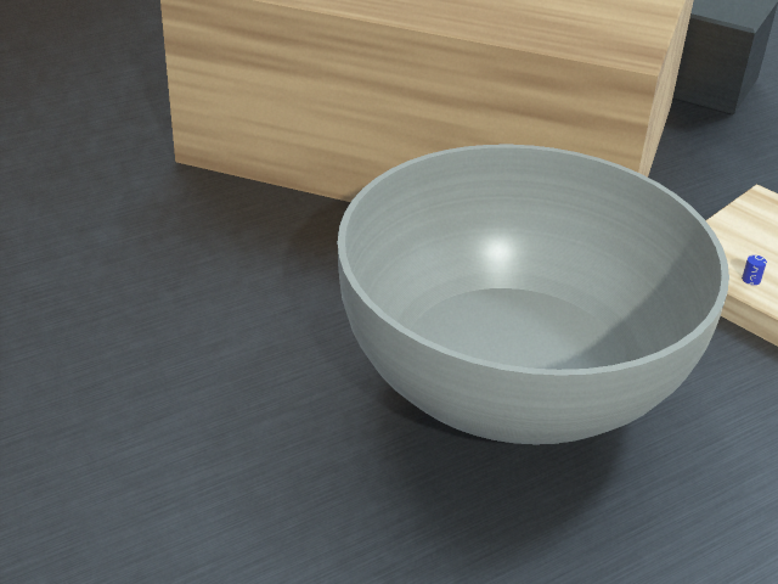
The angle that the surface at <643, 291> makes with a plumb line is 35°.
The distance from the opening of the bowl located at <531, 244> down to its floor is 3.4 cm.
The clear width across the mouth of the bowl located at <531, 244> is 8.5 cm.
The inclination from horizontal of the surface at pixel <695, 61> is 90°.
